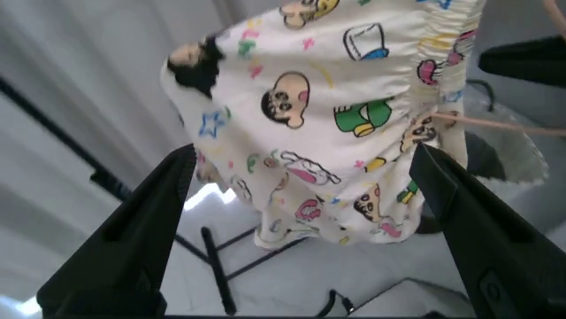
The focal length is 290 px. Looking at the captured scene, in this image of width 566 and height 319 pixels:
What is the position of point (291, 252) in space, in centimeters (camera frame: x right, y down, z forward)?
(4.6, 38.2, 119.8)

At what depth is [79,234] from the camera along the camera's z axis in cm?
124.2

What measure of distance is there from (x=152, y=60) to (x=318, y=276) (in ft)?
3.218

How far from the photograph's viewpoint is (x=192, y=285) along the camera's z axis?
1.192 metres

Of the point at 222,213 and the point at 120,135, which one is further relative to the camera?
the point at 222,213

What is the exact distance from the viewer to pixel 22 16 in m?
0.728

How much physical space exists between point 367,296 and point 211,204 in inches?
31.23

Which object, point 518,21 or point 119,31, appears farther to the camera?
point 518,21

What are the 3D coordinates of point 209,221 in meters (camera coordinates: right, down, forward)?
(-0.335, 0.284, 1.349)

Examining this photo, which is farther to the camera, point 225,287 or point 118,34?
point 225,287

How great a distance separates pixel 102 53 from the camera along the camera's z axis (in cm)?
85.3

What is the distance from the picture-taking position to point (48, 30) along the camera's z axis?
766 millimetres

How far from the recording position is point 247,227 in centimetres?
130.2

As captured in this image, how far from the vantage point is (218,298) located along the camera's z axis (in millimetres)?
1145

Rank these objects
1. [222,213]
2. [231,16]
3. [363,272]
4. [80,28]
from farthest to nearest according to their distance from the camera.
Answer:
[222,213], [363,272], [231,16], [80,28]

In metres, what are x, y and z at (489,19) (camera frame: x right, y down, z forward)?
(0.978, -0.661, 1.329)

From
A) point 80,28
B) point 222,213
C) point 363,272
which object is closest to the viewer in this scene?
point 80,28

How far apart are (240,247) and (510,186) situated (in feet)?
3.225

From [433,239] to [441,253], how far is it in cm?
5.8

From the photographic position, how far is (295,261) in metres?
1.174

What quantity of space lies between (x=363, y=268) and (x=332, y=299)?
0.535 feet

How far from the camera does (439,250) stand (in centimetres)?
109.7

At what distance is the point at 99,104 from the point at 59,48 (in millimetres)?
198
